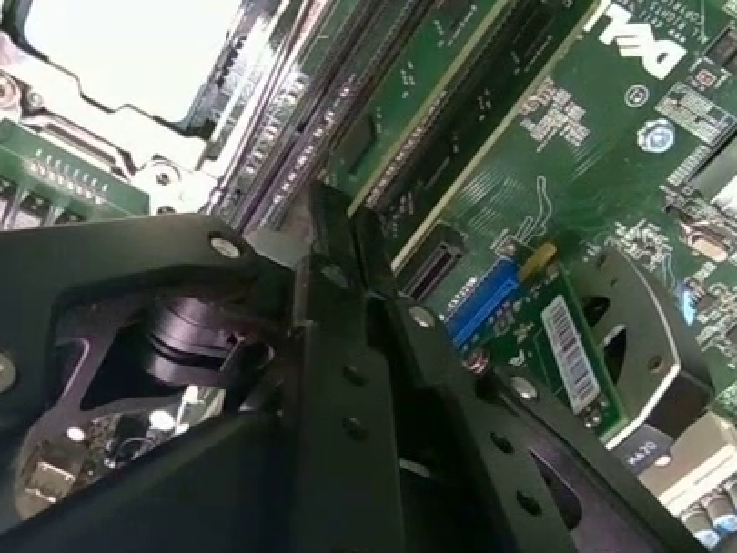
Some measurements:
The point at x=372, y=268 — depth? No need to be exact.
Roughly 14 centimetres from the viewpoint.
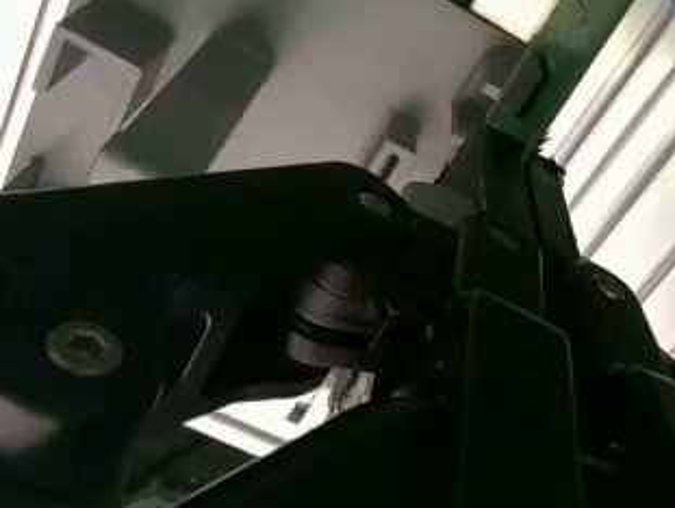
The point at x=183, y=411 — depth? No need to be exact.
Roughly 10 centimetres from the viewpoint.
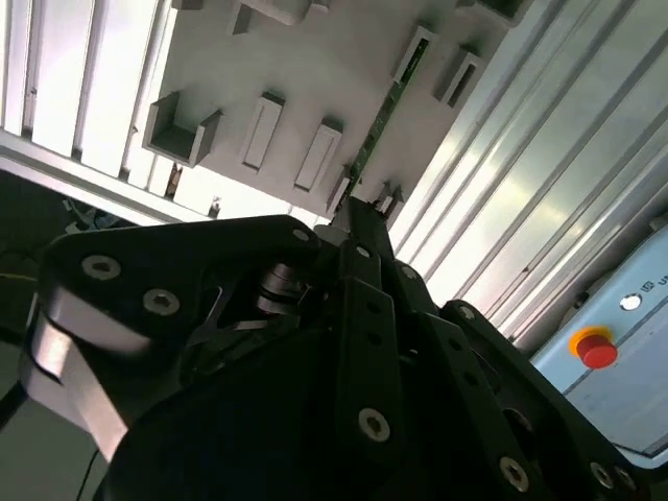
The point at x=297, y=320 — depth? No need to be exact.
Roughly 11 centimetres from the viewpoint.
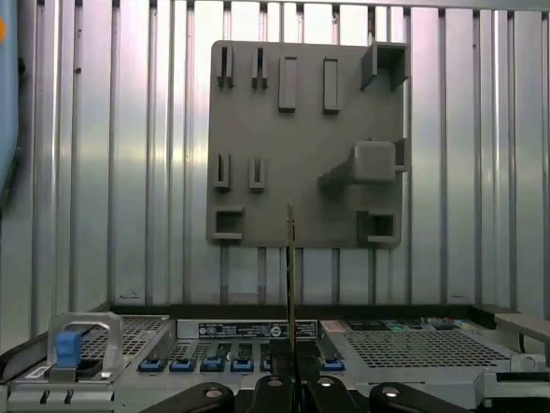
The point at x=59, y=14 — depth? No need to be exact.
Roughly 40 centimetres from the viewpoint.
